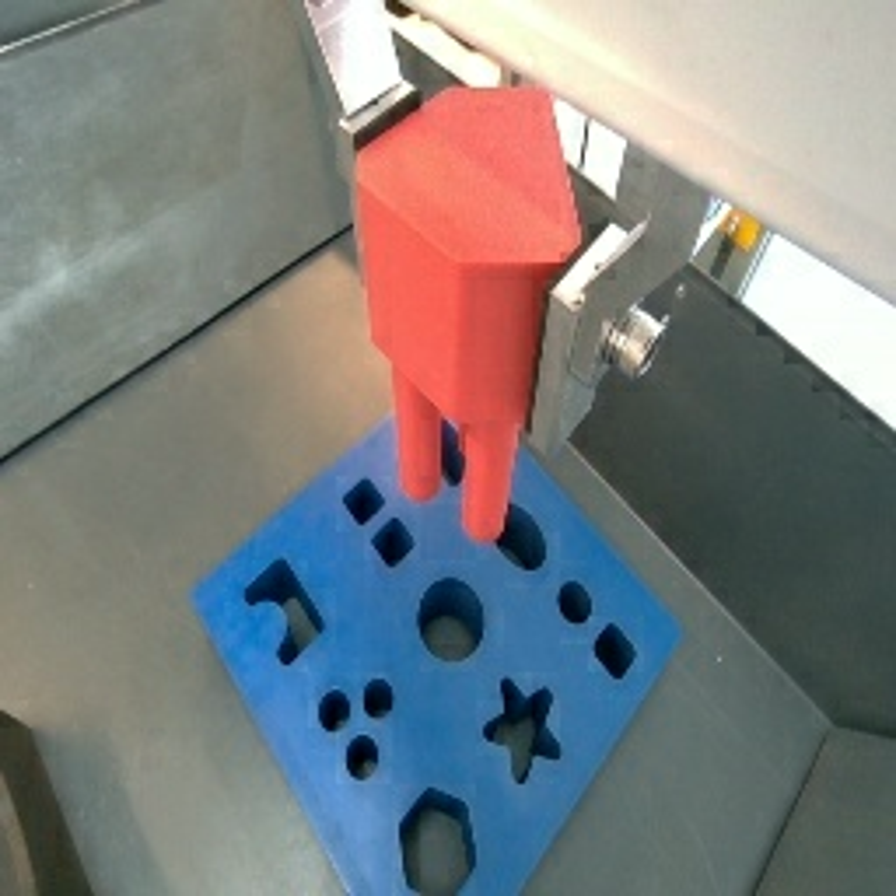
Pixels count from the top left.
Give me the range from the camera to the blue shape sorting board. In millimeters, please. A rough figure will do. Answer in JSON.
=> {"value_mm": 338}
